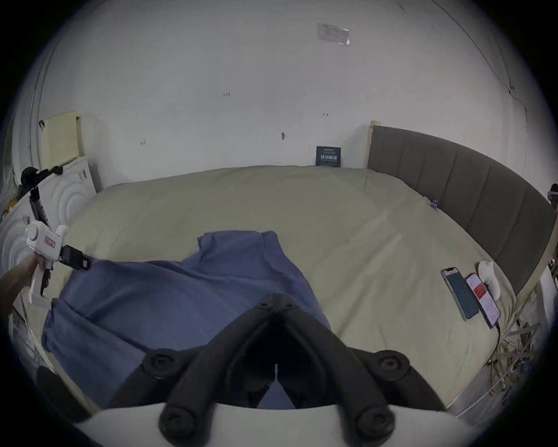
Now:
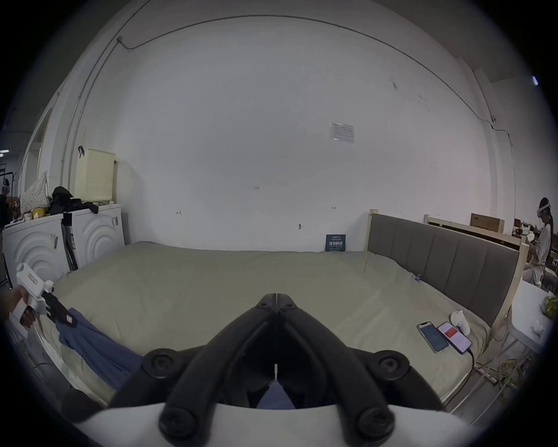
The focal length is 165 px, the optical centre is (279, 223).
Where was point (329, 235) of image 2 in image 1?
[320, 147]
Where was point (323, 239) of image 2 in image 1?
[312, 151]
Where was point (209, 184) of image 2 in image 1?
[172, 103]
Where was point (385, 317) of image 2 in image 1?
[398, 250]
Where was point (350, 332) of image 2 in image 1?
[345, 272]
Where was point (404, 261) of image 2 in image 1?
[415, 182]
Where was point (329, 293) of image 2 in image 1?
[315, 209]
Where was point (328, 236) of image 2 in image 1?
[319, 148]
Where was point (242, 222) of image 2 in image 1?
[212, 137]
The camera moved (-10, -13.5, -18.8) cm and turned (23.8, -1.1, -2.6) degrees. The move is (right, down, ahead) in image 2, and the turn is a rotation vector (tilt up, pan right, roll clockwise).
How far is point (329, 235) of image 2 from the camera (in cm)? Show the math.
Match in image 1: (320, 147)
Lens distortion: too large to triangulate
Depth ~ 127.9 cm
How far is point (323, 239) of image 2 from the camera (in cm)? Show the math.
Match in image 1: (312, 151)
Lens distortion: too large to triangulate
Depth ~ 127.9 cm
